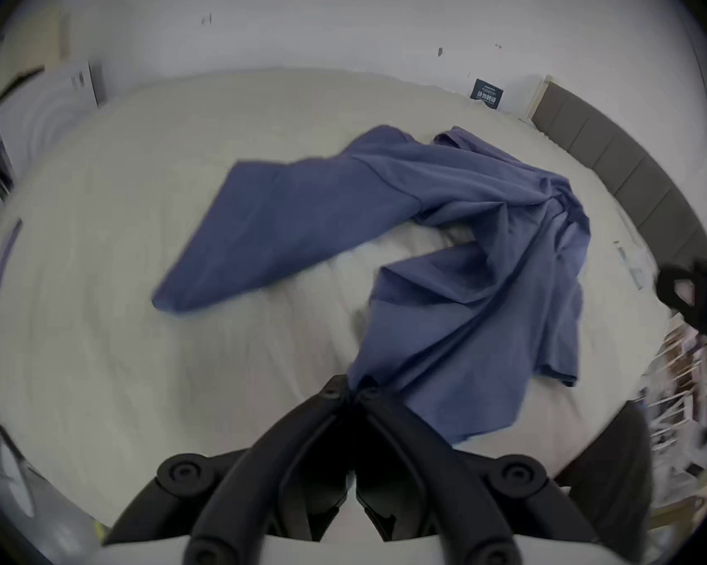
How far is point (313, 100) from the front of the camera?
257mm

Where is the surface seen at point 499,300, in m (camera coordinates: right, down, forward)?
(0.117, 0.015, 0.167)

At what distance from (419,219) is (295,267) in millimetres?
111

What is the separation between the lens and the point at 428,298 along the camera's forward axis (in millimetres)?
158

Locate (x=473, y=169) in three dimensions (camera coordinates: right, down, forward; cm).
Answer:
(13.0, -12.1, 21.5)

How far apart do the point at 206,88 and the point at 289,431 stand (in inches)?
16.49

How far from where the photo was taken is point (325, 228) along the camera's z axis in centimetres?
16.0

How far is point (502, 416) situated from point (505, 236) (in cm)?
15.1

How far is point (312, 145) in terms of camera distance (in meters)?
0.207

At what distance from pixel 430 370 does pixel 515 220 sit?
181 millimetres

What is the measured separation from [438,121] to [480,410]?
1.457 ft

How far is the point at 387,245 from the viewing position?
6.88 inches

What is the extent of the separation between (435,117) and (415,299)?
0.393 metres

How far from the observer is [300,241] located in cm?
15.2

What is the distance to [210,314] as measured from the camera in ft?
0.424

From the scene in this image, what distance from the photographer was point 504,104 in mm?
834

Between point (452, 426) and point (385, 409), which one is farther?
point (452, 426)

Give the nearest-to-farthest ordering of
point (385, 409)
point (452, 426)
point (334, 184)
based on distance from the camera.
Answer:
point (385, 409), point (452, 426), point (334, 184)

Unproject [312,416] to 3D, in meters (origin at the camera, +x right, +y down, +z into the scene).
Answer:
(-0.014, 0.047, 0.074)

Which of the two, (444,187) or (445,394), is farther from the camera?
(444,187)

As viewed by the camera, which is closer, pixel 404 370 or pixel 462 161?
pixel 404 370

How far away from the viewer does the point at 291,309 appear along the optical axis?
0.467 ft

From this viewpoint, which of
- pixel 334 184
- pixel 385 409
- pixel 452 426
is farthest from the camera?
pixel 334 184
